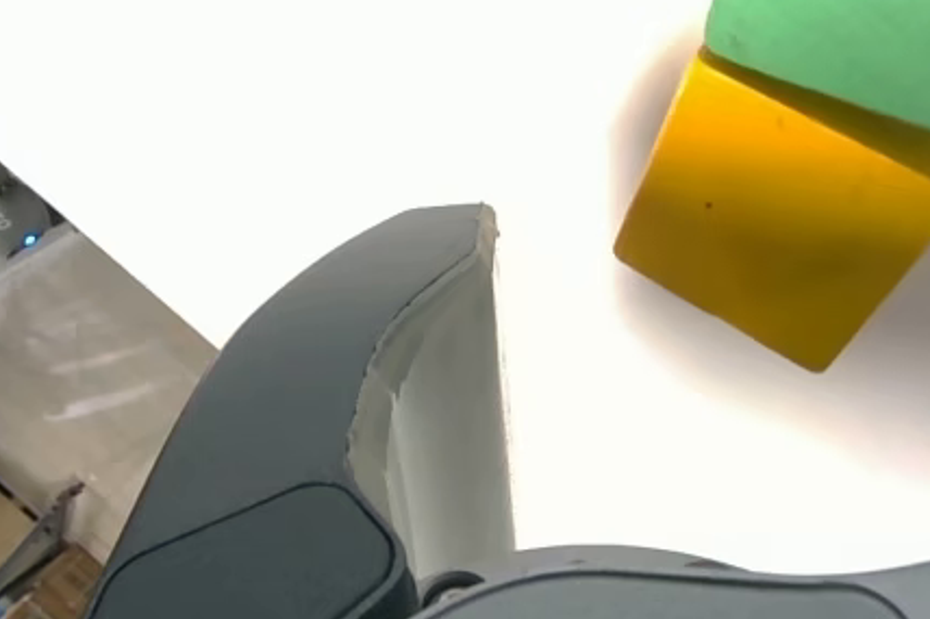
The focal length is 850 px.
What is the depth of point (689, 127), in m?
0.121
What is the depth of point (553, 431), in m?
0.256
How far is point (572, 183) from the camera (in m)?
0.193
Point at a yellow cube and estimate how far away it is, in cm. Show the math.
Pixel: (785, 207)
Endpoints: (653, 154), (910, 266)
Size in the image = √((910 - 653)² + (266 - 154)²) = 280 px
Real size ≈ 3.9 cm
Depth = focal length × real size / size in the image = 850 × 3.9 / 280 = 11.8 cm
